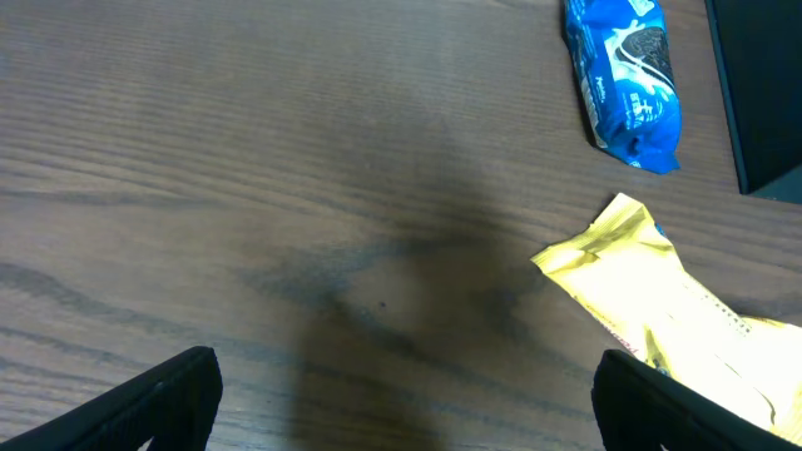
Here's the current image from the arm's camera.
**Question:** Should the jaws be shifted right to match up with the blue Oreo pack at (617, 26)? Return a boolean.
**Answer:** True

**Question:** Does the yellow packet at (724, 352) sit on the left-hand side of the gripper in this picture? Return a boolean.
**Answer:** False

**Question:** Is the gripper going to be short of the blue Oreo pack at (617, 26) even after moving 0.3 metres in the direction it points? Return a boolean.
**Answer:** False

**Question:** Compute the distance along the gripper's forward axis from the finger tips to the yellow packet at (724, 352).
**Answer:** Roughly 0.056 metres

